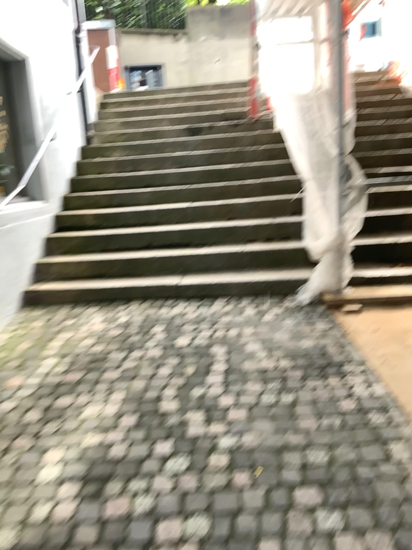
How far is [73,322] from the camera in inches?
128

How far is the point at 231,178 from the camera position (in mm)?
4895

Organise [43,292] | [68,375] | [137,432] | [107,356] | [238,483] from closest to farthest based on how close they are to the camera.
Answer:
[238,483] → [137,432] → [68,375] → [107,356] → [43,292]

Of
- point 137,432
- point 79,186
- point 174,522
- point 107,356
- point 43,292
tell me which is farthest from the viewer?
point 79,186

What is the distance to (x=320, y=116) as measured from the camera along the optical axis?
4023 millimetres

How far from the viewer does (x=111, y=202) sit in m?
4.66

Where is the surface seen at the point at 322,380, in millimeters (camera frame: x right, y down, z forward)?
(599, 570, 2348)

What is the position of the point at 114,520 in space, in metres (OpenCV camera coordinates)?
(-0.33, 0.91, 1.67)

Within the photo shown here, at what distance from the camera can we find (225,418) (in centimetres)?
214

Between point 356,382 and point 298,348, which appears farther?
point 298,348

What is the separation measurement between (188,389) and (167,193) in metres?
2.77

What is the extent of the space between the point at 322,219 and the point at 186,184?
196cm

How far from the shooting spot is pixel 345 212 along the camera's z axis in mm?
3348

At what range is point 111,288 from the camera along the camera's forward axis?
3.68 m

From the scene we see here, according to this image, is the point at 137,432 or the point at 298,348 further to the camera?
the point at 298,348

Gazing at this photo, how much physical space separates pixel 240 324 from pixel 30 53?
3.13 metres

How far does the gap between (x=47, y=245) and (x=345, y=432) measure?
10.3 feet

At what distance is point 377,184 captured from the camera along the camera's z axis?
435cm

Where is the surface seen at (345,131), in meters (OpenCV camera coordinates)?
(0.96, -0.94, 3.12)

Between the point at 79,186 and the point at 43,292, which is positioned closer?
the point at 43,292

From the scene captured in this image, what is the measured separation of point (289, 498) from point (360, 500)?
252 millimetres

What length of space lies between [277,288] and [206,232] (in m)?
0.99

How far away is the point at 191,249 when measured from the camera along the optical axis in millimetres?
4055
